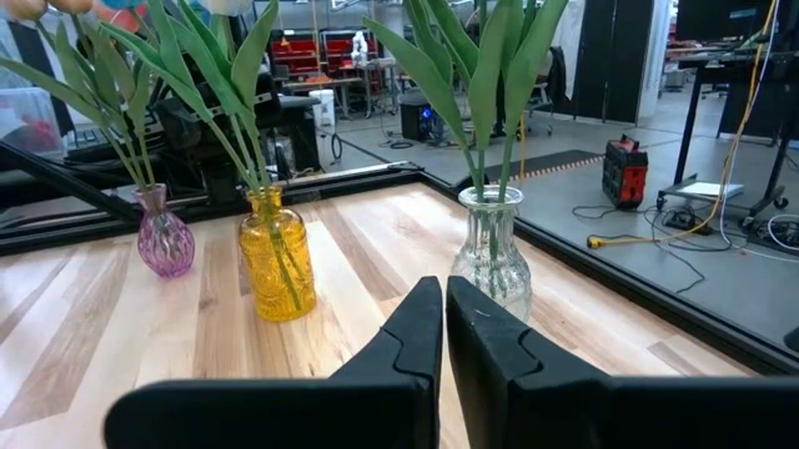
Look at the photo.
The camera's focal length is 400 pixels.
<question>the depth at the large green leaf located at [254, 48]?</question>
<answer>~11.1 inches</answer>
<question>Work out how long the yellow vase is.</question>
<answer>~5.0 inches</answer>
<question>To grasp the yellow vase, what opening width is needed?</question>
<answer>~2.3 inches</answer>
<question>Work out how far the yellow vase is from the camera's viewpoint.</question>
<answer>~14.6 inches</answer>
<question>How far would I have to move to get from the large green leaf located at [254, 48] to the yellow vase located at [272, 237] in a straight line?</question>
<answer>~6.4 inches</answer>
